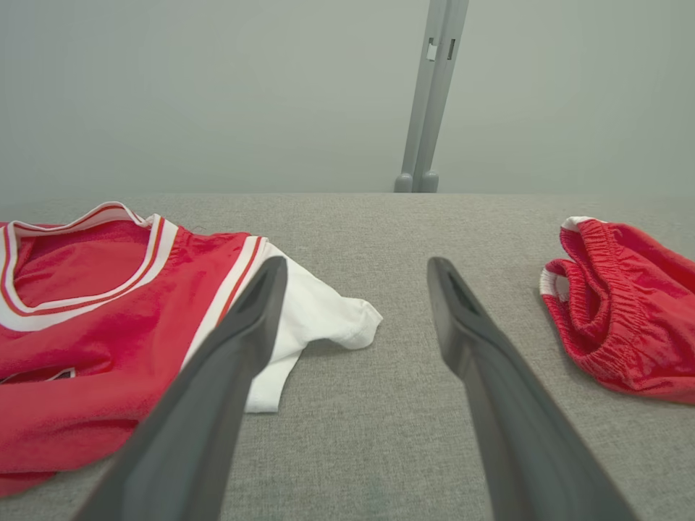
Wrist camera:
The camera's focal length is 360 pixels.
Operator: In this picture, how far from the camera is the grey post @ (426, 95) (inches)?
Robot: roughly 24.1 inches
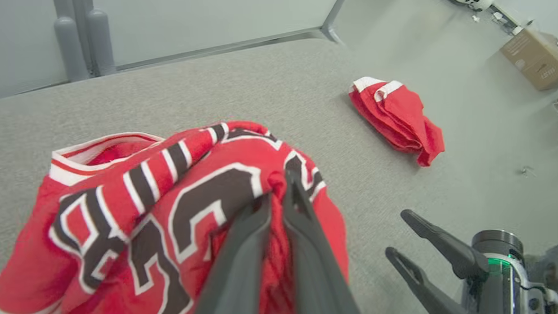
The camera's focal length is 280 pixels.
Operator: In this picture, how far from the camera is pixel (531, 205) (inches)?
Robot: roughly 52.3 inches
